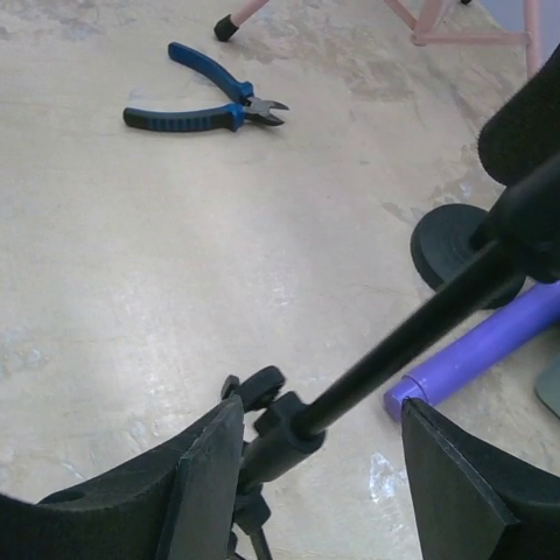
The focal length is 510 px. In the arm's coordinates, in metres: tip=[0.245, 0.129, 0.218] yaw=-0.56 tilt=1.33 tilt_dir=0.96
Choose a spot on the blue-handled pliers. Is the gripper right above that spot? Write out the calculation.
Blue-handled pliers: pixel (246, 107)
Where the gripper would land: (302, 443)
Offset right in the picture ≈ -0.038 m
Offset up in the picture ≈ 0.367 m
Picture right, in the arm's axes = (cos(yaw), sin(yaw)) = (cos(-0.56), sin(-0.56)) = (0.847, -0.531)
Picture up, in the arm's axes = (-sin(yaw), cos(yaw)) = (0.531, 0.847)
Move = offset right * picture right + offset up * picture up = -0.038 * (0.847, -0.531) + 0.367 * (0.531, 0.847) = (0.163, 0.331) m
Target = tip + move = (0.245, 0.129) + (0.163, 0.331) = (0.408, 0.460) m
Distance to move = sqrt(0.163^2 + 0.331^2) = 0.369 m
Lined up (within 0.02 m)? 0.369 >= 0.02, so no
